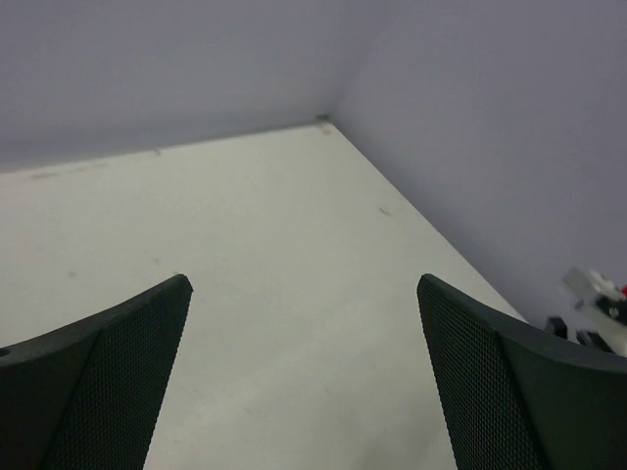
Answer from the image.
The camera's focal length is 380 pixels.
**Question:** So how far away from us is pixel x=612, y=305 in this picture?
**Answer:** 0.269 m

**Question:** How far is pixel x=579, y=173 from where the picture was taken?
**Answer:** 0.665 m

**Question:** does pixel x=222, y=17 sit closer to the lens than pixel x=455, y=279 does
**Answer:** Yes

**Question:** Estimate how far from the lens pixel x=229, y=287 is.
**Answer:** 0.485 m

**Question:** In this picture, how far from the camera is pixel x=330, y=377?
**Answer:** 0.471 m

